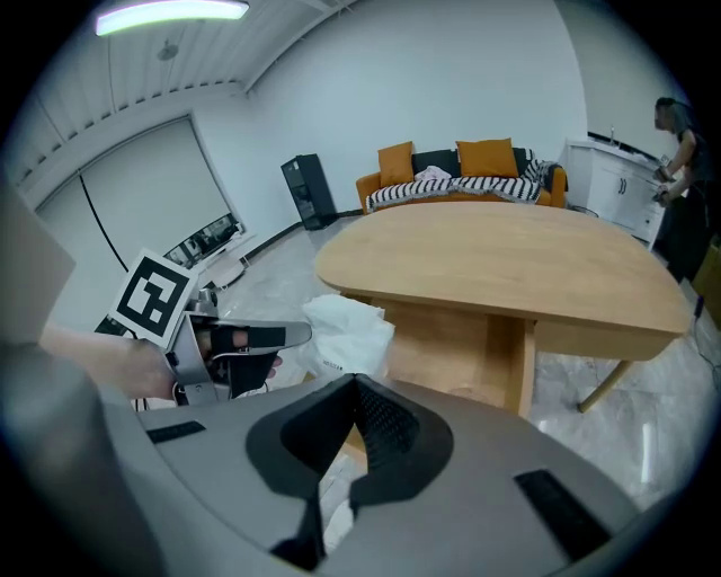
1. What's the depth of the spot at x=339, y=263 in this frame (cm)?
37 centimeters
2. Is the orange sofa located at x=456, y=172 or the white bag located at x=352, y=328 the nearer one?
the white bag
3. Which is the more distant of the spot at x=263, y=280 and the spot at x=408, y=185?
the spot at x=263, y=280
